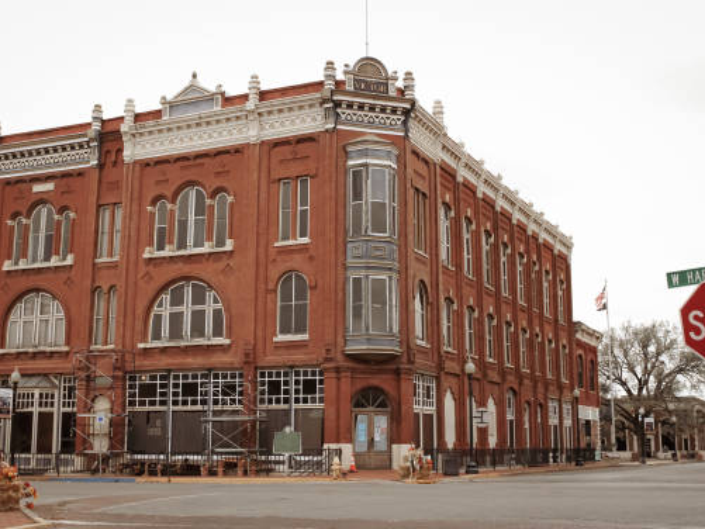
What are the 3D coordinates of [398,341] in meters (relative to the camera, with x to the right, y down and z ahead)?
(1.80, 2.97, 35.47)

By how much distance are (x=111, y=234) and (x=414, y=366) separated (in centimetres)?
1489

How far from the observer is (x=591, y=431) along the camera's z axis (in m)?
67.0

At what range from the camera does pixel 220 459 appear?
35434 mm

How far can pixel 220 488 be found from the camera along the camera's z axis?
82.8ft

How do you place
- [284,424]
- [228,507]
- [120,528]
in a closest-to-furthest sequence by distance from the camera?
[120,528] → [228,507] → [284,424]

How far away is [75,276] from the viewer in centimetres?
4090

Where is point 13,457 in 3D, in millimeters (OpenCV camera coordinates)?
(-13529, 7719, 36584)

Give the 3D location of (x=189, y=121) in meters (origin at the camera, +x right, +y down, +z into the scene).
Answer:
(-6.97, -6.10, 39.18)

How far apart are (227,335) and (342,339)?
5.17m

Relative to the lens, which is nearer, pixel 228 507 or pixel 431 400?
pixel 228 507

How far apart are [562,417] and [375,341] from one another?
27903 millimetres

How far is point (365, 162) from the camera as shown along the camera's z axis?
36250mm

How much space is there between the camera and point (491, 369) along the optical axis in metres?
47.4

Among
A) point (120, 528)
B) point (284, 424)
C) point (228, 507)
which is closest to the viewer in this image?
point (120, 528)

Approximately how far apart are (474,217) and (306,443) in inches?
682

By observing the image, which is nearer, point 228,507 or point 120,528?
point 120,528

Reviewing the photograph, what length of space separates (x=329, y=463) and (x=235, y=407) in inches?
186

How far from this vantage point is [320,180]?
121ft

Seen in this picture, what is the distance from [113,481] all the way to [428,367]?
538 inches

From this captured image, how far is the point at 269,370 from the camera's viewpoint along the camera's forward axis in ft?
120

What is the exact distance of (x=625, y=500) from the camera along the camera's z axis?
1893 centimetres
